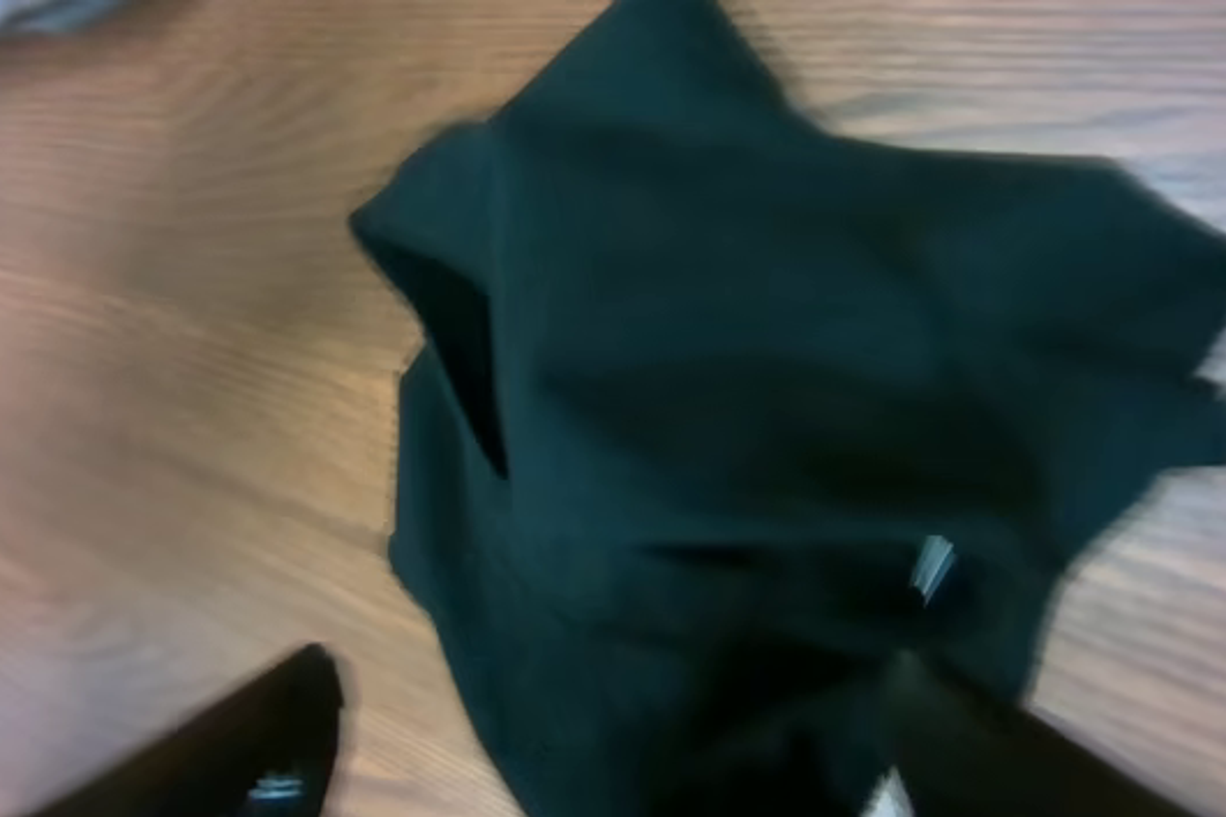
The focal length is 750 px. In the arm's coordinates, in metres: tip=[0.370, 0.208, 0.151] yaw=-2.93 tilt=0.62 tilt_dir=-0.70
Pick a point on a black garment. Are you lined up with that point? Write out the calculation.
Black garment: at (809, 347)
Going straight down, the gripper lands at: (799, 553)
Error right in the image ≈ 0.004 m
Error up in the image ≈ 0.061 m
Image right, in the arm's axes = (cos(yaw), sin(yaw)) = (cos(-2.93), sin(-2.93)) = (-0.978, -0.210)
Image up, in the arm's axes = (-sin(yaw), cos(yaw)) = (0.210, -0.978)
Move = error right × image right + error up × image up = 0.004 × (-0.978, -0.210) + 0.061 × (0.210, -0.978) = (0.009, -0.060) m
Target = tip + move = (0.370, 0.208) + (0.009, -0.060) = (0.379, 0.148) m
Length of the move = √(0.009² + (-0.060)²) = 0.061 m
Lined up (within 0.02 m)? 0.061 ≥ 0.02, so no
